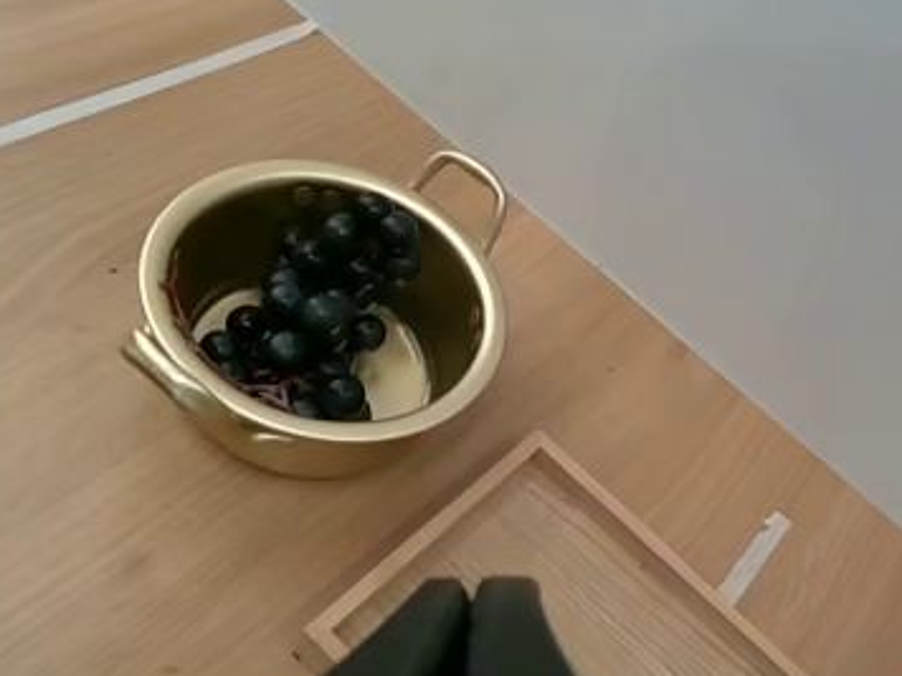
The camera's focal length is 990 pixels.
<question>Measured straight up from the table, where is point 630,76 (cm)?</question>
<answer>12.5 cm</answer>
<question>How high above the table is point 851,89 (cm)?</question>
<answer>19.9 cm</answer>
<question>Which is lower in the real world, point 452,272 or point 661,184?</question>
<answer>point 452,272</answer>
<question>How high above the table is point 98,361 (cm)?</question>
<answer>0.0 cm</answer>
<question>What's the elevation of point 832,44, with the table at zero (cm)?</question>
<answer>21.1 cm</answer>
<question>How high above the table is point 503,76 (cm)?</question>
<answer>6.8 cm</answer>
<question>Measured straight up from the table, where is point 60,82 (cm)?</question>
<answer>0.0 cm</answer>
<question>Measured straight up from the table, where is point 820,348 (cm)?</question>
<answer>6.4 cm</answer>
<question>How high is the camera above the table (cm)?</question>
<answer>42.0 cm</answer>
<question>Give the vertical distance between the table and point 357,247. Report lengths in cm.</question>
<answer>5.4 cm</answer>
